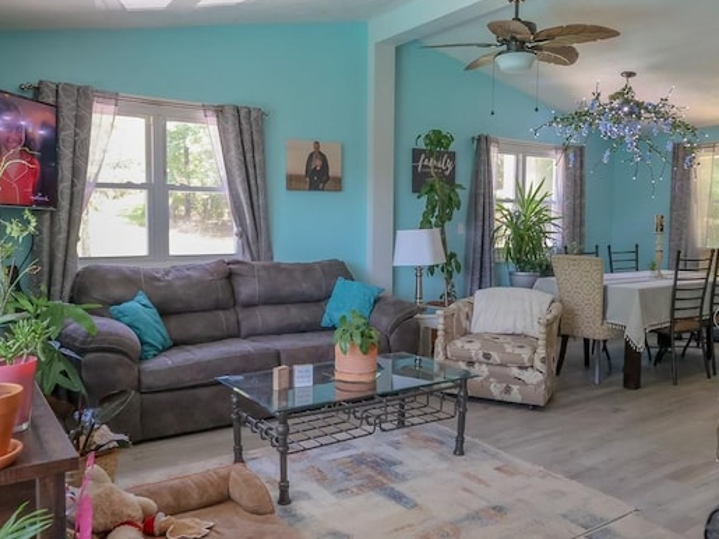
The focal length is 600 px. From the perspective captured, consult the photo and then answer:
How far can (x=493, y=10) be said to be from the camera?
427cm

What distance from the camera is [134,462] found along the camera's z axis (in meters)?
3.04

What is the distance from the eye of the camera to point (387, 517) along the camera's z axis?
8.11 feet

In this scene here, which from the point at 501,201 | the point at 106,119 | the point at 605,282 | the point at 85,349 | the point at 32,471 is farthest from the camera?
the point at 501,201

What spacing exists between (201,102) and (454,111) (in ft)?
8.49

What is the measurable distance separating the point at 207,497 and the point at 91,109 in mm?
3089

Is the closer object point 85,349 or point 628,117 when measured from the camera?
point 85,349

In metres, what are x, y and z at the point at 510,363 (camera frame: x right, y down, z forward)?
(0.99, 0.62, 3.94)

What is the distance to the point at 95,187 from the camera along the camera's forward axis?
422cm

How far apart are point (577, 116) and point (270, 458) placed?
4.01 metres

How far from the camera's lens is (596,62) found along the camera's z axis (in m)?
5.47

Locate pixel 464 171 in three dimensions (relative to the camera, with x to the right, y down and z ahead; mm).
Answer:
(1063, -999, 6103)

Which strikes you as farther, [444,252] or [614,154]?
[614,154]

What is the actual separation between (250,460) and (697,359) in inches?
173

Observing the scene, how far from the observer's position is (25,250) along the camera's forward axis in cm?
387

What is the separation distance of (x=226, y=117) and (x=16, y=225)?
346cm

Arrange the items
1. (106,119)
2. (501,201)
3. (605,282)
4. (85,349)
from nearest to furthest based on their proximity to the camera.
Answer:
(85,349), (106,119), (605,282), (501,201)

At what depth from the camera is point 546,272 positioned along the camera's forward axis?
20.6 ft

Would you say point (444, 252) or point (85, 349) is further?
point (444, 252)

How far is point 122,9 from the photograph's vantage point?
368 centimetres

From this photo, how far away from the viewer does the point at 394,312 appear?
4.29m

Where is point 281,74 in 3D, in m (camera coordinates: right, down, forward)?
(-0.63, -1.57, 4.82)

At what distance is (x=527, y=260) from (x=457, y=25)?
248 centimetres
